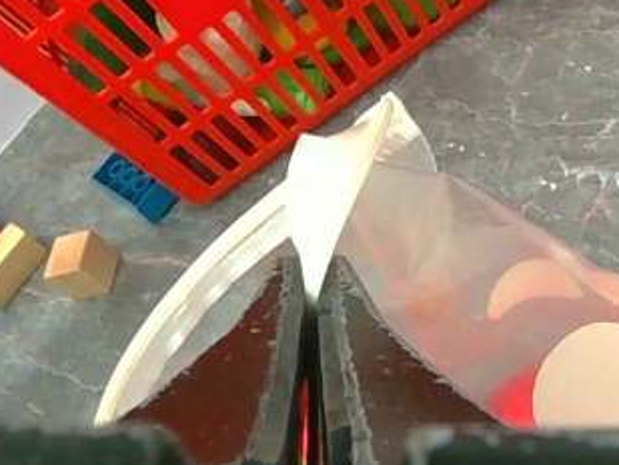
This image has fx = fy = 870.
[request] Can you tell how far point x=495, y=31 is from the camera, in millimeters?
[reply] 495mm
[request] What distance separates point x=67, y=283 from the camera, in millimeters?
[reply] 532mm
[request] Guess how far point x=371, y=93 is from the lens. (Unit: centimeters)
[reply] 52cm
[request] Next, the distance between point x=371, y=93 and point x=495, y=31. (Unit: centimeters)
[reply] 8cm
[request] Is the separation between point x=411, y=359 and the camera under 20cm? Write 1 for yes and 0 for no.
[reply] 1
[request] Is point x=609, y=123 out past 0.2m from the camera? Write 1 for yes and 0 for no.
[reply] 1
